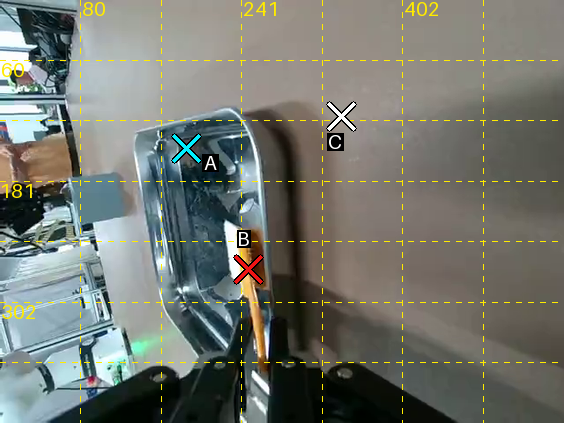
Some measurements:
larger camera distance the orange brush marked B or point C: The orange brush marked B.
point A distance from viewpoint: 0.289 metres.
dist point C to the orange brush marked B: 0.089 metres.
